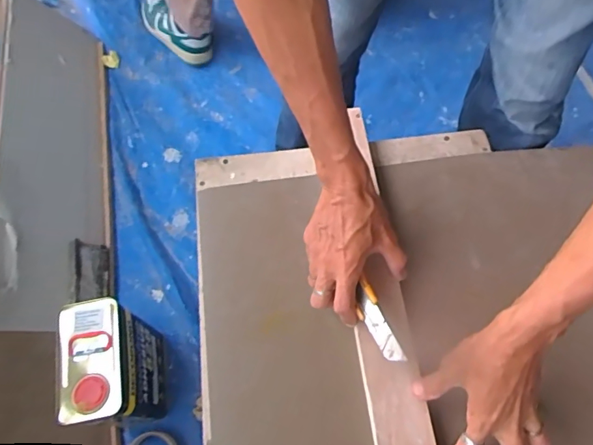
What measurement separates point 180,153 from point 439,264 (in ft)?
2.398

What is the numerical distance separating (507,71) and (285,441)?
0.507 metres

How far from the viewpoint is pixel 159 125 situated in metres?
1.130

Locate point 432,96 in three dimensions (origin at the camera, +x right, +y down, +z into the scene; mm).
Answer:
(337, -312, 1148)

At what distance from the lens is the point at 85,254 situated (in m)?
0.927

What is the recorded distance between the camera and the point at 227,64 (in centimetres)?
122.6

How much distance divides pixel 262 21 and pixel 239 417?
382 millimetres

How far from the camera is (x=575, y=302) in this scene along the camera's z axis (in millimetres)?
324

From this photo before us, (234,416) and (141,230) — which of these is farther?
(141,230)

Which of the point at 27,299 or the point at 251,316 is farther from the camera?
the point at 27,299

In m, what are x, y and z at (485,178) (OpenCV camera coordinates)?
(0.240, -0.056, 0.587)

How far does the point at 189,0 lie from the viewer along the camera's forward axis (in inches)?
40.73

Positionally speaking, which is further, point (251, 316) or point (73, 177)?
point (73, 177)

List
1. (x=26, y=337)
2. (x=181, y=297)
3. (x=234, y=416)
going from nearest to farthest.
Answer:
(x=234, y=416), (x=26, y=337), (x=181, y=297)

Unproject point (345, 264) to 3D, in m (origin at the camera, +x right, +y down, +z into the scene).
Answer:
(0.048, 0.042, 0.460)

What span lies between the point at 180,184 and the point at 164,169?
5.6cm

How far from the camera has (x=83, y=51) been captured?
1.169 metres

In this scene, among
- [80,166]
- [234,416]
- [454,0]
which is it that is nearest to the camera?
[234,416]

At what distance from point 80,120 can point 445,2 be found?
102.9cm

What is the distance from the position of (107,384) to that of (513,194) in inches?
23.83

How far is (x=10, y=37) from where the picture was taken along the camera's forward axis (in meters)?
1.019

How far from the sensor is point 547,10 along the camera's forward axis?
51.5 cm

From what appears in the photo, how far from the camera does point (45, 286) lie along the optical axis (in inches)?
33.16
